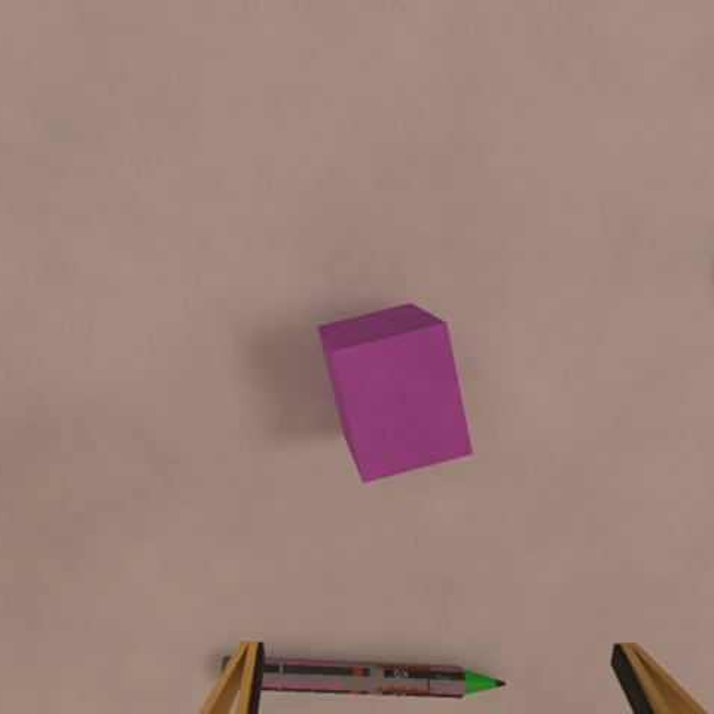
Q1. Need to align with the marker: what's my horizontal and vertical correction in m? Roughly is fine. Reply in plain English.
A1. The gripper is lined up with the marker once it moves 0.00 m left and 0.13 m down.

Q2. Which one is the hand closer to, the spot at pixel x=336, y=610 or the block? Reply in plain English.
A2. If you compare the spot at pixel x=336, y=610 and the block, the one nearest the gripper jaws is the block.

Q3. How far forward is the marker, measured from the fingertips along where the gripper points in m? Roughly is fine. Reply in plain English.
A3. For the fingertips to be even with the marker, the arm must advance 0.13 m.

